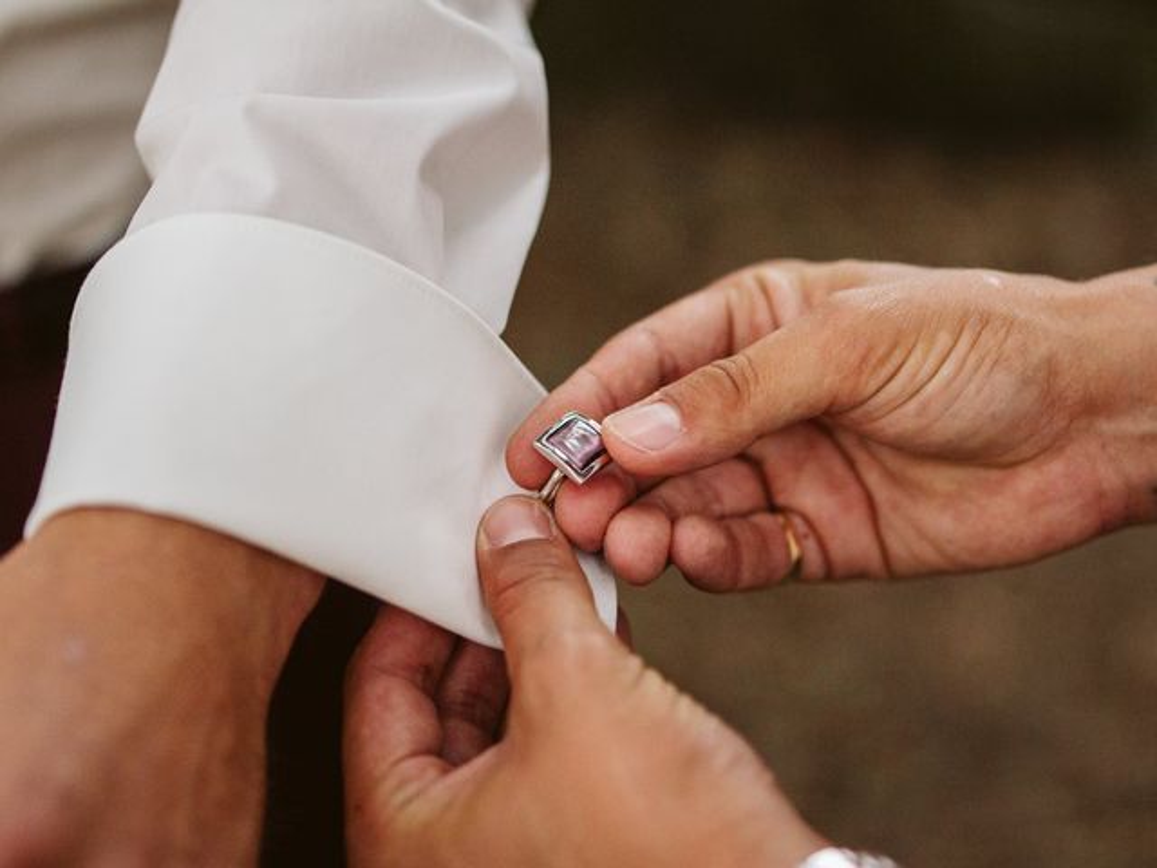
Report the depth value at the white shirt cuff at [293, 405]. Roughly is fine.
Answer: 37 centimetres.
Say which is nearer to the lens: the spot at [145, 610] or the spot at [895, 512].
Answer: The spot at [145, 610].
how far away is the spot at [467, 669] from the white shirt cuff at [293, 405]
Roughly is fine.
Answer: 8 centimetres.
